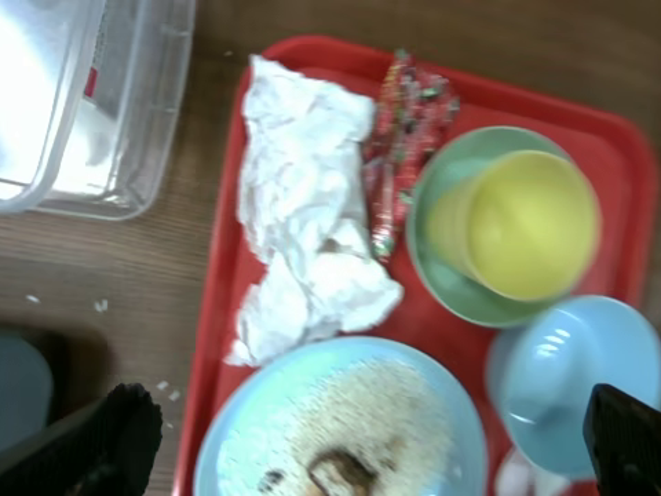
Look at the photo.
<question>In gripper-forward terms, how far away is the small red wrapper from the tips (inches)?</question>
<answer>9 inches</answer>
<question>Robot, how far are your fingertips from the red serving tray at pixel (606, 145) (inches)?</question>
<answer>12 inches</answer>
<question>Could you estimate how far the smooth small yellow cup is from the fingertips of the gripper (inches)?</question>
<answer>7 inches</answer>
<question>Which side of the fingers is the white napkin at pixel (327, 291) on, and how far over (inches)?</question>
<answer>1 inch left</answer>
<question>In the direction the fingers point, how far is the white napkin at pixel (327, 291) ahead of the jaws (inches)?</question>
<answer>6 inches</answer>
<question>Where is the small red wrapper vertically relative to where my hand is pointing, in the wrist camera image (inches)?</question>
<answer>1 inch up</answer>
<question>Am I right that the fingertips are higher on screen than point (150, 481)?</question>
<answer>yes</answer>
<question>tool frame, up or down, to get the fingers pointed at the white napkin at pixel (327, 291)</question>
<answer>down</answer>
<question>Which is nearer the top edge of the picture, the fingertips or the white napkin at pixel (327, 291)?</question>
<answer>the white napkin at pixel (327, 291)</answer>
